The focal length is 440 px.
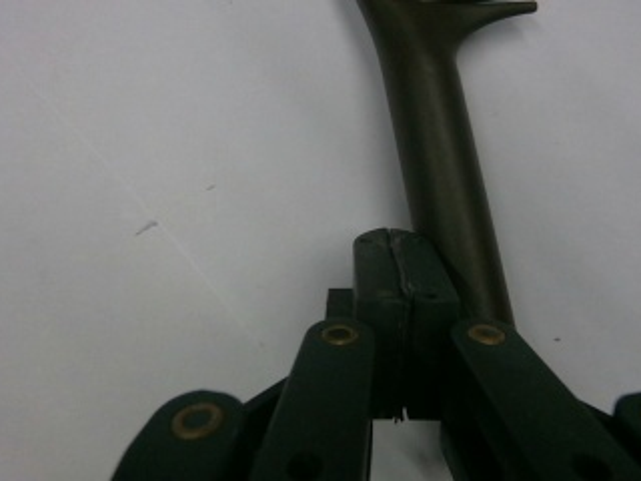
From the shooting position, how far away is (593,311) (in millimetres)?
110

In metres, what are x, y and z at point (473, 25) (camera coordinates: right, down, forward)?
(0.039, -0.055, 0.109)

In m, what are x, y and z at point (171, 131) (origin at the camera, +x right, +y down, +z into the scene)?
(-0.039, -0.029, 0.118)

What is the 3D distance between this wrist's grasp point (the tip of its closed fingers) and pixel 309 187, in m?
0.030

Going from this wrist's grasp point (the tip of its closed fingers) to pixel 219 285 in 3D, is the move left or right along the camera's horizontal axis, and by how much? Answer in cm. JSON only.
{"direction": "left", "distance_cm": 4.3}

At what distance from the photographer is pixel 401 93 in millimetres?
104

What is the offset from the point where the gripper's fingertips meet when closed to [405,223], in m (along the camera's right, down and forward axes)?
(0.006, -0.013, 0.002)

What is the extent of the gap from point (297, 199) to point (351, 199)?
1.4 cm

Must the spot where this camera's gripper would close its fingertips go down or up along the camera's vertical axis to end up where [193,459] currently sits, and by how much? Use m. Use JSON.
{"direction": "down", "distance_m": 0.017}

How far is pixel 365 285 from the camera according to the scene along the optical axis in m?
0.077

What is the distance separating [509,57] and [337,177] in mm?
59

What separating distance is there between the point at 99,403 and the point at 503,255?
11.0 cm

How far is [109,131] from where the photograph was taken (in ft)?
0.386

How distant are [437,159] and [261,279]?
0.174 feet

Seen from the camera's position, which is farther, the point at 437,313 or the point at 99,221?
the point at 99,221

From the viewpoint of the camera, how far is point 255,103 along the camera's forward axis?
0.118 m

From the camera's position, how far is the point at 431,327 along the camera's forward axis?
72 mm

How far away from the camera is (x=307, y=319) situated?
11.2cm

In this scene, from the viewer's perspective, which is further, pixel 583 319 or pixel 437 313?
pixel 583 319

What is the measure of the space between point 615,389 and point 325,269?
8.3 centimetres

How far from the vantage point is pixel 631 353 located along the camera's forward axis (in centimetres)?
10.9

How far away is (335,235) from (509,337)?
56 mm

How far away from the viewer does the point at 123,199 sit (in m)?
0.116

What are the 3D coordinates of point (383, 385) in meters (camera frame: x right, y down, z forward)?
(0.011, 0.026, 0.076)

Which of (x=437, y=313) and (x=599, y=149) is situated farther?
(x=599, y=149)
